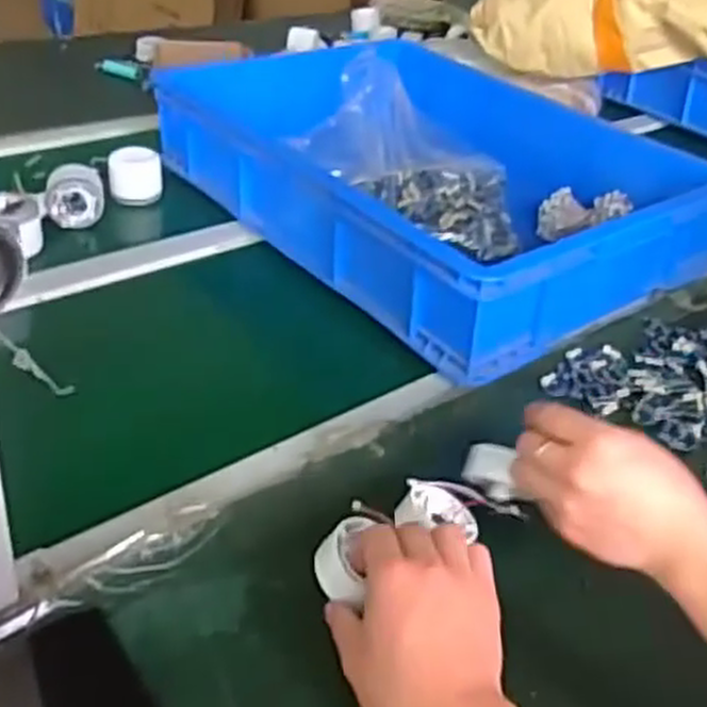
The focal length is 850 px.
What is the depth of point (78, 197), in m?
0.93
